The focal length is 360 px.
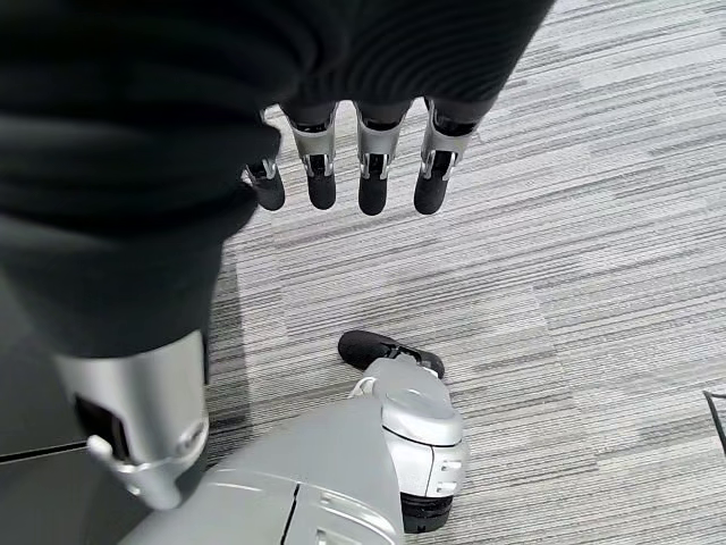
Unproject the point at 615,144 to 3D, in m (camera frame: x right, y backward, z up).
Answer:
(0.498, -0.667, 0.269)

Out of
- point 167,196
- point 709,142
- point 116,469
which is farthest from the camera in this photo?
point 709,142

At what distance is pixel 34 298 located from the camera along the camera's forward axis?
54 millimetres

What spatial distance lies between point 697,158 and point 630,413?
476 mm

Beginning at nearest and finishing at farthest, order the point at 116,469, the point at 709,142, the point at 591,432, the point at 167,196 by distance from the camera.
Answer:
the point at 167,196, the point at 116,469, the point at 591,432, the point at 709,142

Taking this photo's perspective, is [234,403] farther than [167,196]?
Yes

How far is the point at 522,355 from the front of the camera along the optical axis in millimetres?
599

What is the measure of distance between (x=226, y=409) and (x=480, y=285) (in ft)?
1.66

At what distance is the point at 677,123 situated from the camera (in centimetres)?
66.0

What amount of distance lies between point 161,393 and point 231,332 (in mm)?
635

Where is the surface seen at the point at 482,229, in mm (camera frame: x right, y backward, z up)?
(250, -661, 110)

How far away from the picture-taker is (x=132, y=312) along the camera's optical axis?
0.06 m

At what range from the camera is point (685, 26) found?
0.70m

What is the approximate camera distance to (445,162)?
0.495ft

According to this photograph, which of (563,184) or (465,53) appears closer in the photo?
(465,53)

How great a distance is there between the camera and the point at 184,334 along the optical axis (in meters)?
0.07

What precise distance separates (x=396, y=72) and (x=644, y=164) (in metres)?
0.80

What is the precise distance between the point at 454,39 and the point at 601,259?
691mm

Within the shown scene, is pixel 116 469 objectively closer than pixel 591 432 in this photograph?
Yes

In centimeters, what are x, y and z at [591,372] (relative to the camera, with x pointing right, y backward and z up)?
(39.3, -57.9, -13.5)

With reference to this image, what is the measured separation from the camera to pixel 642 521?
51.9 cm

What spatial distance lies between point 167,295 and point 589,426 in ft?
2.22

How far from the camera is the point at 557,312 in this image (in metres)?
0.61
